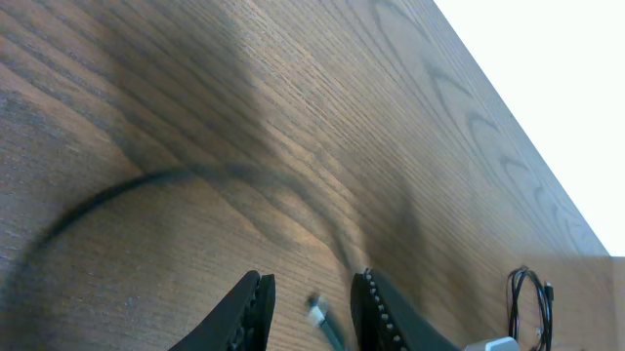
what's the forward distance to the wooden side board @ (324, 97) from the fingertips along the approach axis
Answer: 17.9 cm.
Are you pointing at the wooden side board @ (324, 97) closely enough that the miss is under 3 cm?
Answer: Yes
